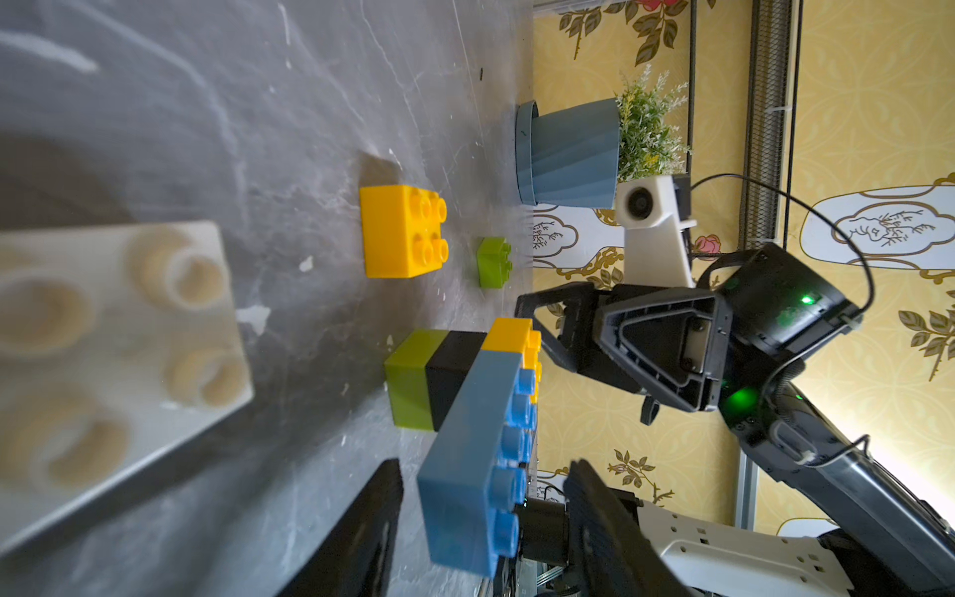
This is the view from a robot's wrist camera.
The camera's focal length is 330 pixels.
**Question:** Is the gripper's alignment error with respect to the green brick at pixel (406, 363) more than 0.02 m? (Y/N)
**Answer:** Y.

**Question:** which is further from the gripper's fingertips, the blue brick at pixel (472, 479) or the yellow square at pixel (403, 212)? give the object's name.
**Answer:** The yellow square.

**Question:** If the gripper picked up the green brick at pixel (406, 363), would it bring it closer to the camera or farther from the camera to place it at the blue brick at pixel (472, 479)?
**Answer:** Closer.

